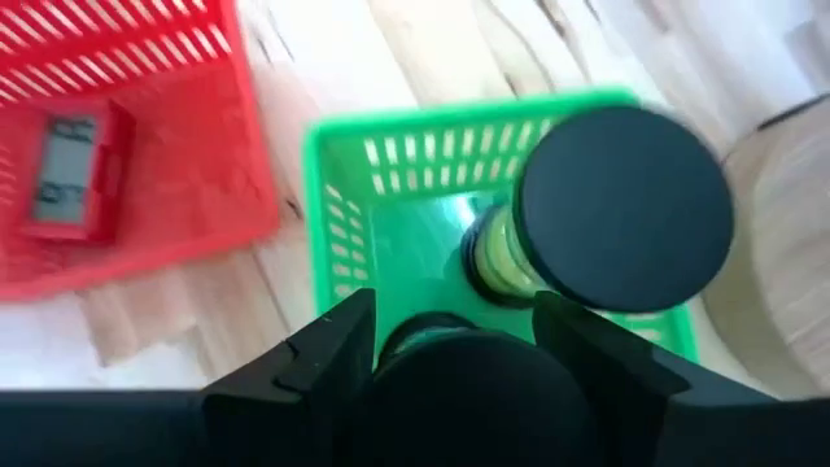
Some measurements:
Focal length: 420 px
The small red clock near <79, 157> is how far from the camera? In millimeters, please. 179 millimeters
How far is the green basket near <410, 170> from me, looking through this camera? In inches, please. 6.5 inches
